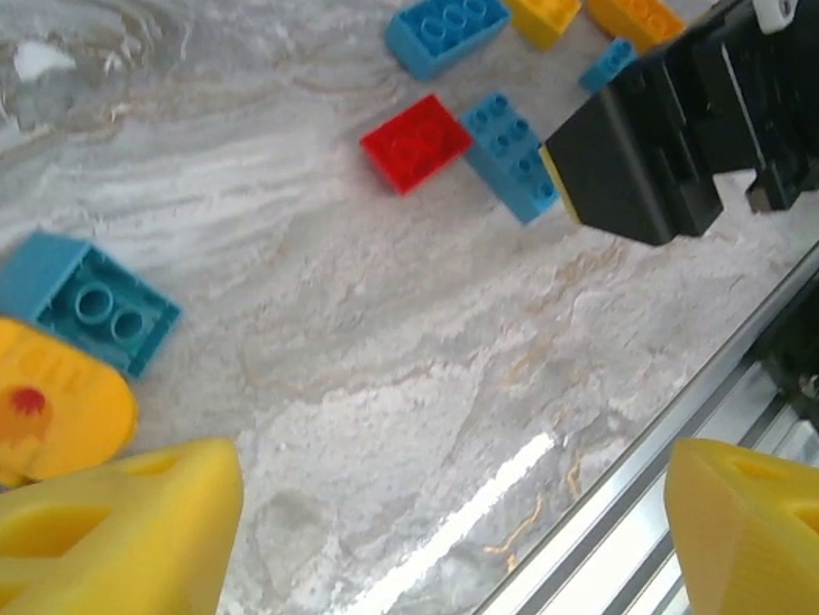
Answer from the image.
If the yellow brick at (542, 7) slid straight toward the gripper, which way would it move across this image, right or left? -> left
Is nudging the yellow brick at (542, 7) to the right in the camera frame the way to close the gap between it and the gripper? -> no
